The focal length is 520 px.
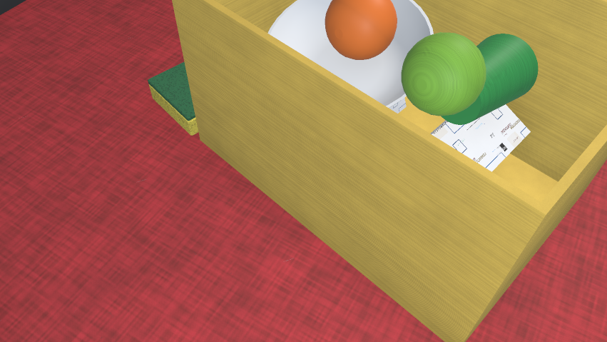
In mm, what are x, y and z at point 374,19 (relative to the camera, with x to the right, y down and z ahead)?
(66, -142, 484)

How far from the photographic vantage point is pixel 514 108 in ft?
1.944

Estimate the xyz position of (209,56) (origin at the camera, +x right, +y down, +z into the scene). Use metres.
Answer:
(-0.092, -0.112, 0.505)

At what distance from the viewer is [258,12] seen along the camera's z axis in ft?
1.916

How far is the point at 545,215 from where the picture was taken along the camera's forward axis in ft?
1.017

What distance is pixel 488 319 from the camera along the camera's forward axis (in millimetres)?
499

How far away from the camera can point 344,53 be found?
516 mm

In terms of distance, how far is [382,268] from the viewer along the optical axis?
0.492 meters

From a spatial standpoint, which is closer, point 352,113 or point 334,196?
point 352,113

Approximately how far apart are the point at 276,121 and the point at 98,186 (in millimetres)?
251

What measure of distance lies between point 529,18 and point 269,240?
0.351 m

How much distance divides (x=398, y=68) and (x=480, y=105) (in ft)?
0.320

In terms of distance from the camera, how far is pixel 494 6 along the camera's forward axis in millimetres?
539

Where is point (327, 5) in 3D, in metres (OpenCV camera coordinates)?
(0.027, -0.181, 0.562)

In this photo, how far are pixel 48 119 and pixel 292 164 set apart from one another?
362mm

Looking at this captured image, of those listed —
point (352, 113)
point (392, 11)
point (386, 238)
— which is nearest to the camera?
point (352, 113)

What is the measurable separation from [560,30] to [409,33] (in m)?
0.145

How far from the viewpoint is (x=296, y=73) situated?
414 mm

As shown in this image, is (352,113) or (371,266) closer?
(352,113)

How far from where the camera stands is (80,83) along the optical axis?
71.2cm

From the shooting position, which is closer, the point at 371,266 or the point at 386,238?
the point at 386,238

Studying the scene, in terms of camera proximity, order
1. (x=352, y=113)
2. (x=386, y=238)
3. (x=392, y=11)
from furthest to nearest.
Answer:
1. (x=392, y=11)
2. (x=386, y=238)
3. (x=352, y=113)

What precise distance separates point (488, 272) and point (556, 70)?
26.4 centimetres
